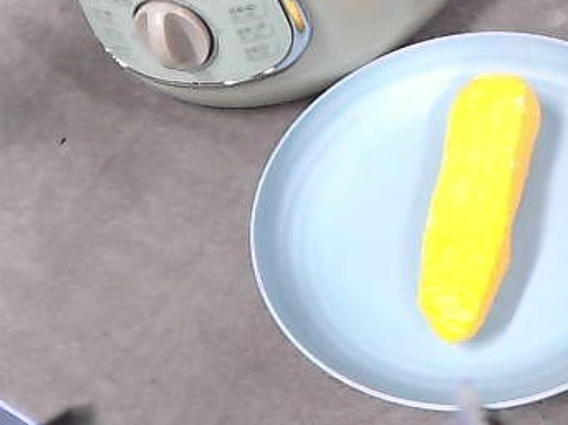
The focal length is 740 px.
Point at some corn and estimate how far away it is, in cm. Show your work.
Location: (492, 126)
Edge pixels: (446, 339), (504, 74)
Size in pixels = √((504 − 446)² + (339 − 74)²) = 271 px
Actual size ≈ 12.9 cm
Depth = focal length × actual size / size in pixels = 740 × 12.9 / 271 = 35.2 cm
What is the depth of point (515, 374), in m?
0.317
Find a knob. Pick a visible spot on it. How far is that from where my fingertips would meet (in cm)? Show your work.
Where the fingertips would meet: pixel (279, 420), depth ≈ 13.4 cm
Knob: pixel (176, 35), depth ≈ 35.7 cm
Ahead = object depth − fingertip depth = 35.7 − 13.4 = 22.3 cm
Right of the fingertips ≈ -4.9 cm
Down from the fingertips ≈ -14.1 cm
Distance = √(ahead² + right² + down²) = √(22.3² + (-4.9)² + (-14.1)²) = 26.8 cm
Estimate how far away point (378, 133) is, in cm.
39.9
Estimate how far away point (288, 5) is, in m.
0.346
